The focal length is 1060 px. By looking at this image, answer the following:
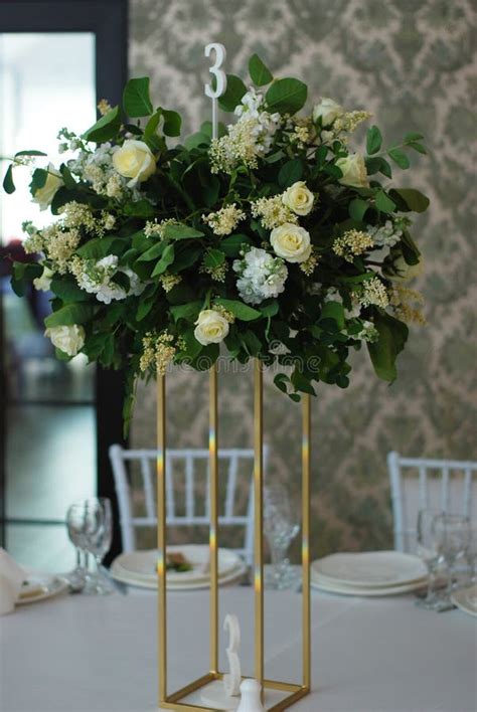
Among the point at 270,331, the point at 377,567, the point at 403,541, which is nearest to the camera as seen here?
the point at 270,331

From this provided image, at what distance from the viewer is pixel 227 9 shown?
4.02 meters

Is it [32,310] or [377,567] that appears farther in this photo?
[32,310]

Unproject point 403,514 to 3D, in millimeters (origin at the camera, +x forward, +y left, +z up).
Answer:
(3205, -498, -480)

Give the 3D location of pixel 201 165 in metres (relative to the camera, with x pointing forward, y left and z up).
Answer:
(1.57, 0.05, 0.28)

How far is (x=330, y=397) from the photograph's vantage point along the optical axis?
405cm

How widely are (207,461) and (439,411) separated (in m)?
0.91

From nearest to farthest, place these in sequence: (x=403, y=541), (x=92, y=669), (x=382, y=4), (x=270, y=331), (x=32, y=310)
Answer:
1. (x=270, y=331)
2. (x=92, y=669)
3. (x=403, y=541)
4. (x=382, y=4)
5. (x=32, y=310)

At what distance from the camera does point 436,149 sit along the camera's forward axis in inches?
157

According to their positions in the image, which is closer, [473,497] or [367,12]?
[473,497]

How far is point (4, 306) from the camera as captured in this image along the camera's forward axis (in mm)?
4594

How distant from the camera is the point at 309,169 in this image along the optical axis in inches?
63.5

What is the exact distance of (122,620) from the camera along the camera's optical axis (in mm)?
2209

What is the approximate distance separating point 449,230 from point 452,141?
1.10ft

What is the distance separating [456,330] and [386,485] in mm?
651

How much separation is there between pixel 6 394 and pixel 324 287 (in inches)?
131

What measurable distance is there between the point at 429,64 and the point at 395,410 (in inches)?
51.6

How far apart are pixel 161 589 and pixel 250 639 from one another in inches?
16.2

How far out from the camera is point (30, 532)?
451cm

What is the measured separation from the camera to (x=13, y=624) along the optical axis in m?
2.19

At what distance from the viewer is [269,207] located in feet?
4.92

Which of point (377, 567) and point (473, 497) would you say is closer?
point (377, 567)

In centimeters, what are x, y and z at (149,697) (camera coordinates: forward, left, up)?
(178, 15, -58)
